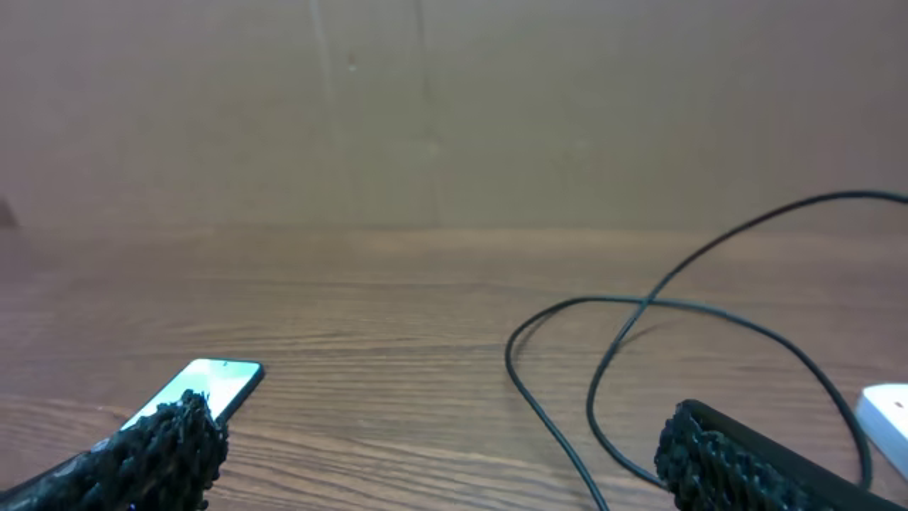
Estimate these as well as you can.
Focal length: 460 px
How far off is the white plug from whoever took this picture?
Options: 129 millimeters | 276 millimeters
276 millimeters
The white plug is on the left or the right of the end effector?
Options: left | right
right
